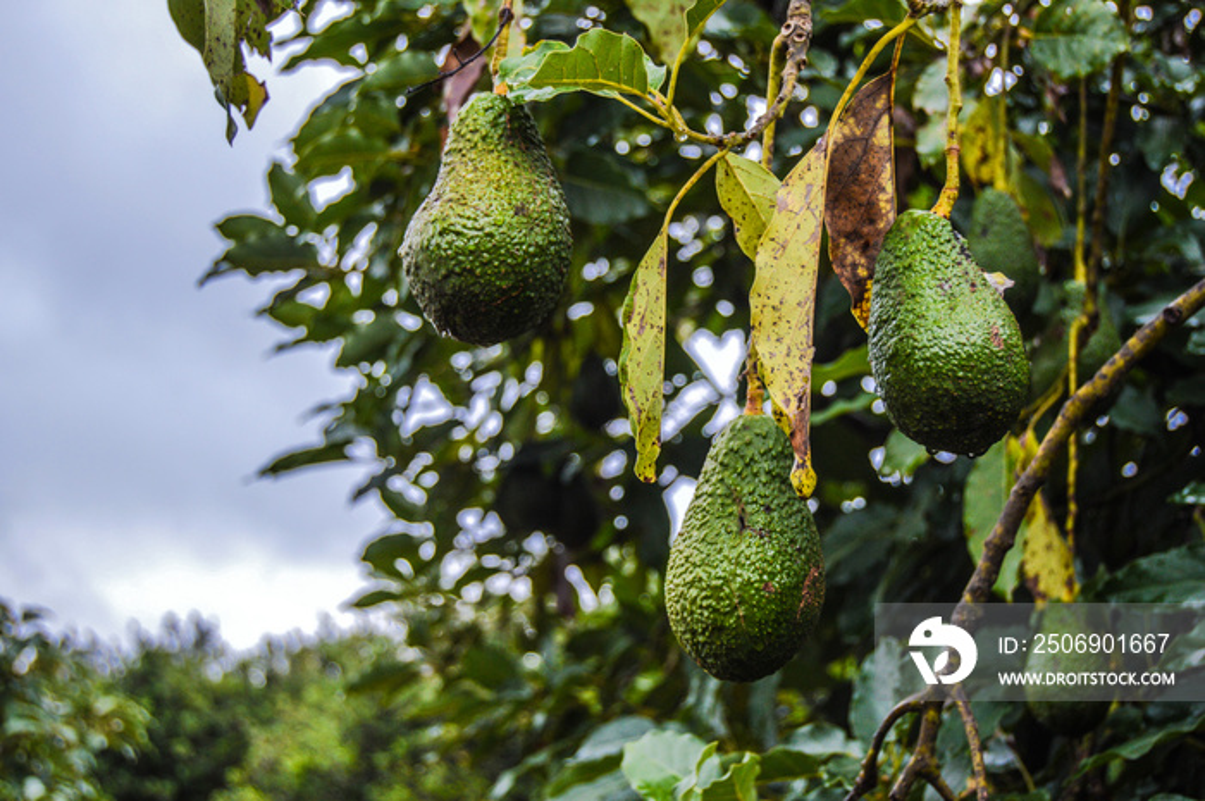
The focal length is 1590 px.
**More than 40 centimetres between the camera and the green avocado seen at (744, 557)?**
Yes.

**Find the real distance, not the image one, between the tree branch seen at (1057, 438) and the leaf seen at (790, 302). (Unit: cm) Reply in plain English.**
approx 15.4 centimetres

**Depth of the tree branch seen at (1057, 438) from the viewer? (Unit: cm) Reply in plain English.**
67.4 centimetres from the camera.

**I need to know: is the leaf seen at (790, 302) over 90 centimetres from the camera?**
No.

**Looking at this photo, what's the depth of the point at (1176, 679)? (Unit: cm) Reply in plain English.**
82.9 centimetres or so.

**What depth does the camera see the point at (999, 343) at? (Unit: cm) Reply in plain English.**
Estimated at 59.4 centimetres.

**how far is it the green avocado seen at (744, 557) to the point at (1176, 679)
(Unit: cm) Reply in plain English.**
I'd say 34.8 centimetres.

